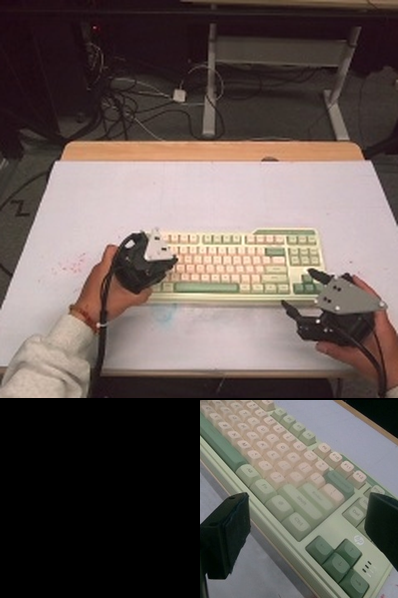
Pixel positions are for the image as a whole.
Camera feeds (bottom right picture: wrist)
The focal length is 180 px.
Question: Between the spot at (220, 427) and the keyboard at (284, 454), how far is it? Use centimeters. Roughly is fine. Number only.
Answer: 8

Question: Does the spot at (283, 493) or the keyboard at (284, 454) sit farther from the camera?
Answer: keyboard at (284, 454)

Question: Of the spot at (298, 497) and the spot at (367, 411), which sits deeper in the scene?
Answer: spot at (367, 411)

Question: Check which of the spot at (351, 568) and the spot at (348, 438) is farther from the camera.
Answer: spot at (348, 438)

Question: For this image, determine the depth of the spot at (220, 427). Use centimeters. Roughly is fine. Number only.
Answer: 20

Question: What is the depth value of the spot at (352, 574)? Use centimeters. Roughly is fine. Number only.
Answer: 14

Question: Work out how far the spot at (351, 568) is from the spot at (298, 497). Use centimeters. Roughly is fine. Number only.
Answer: 8

